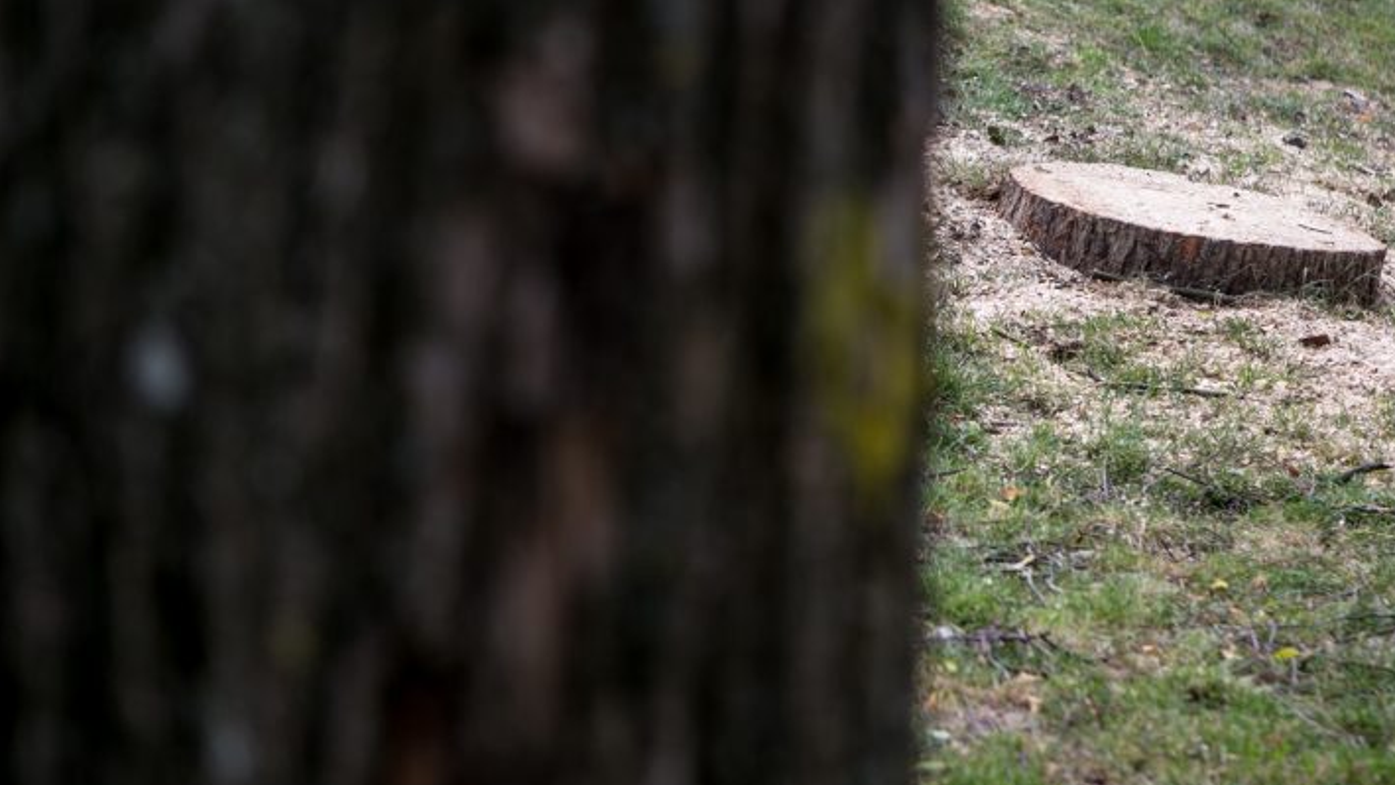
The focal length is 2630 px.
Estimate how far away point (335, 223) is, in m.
1.721
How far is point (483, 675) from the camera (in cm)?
172.1
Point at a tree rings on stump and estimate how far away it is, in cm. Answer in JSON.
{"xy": [1187, 233], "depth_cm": 470.2}
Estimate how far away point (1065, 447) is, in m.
4.036
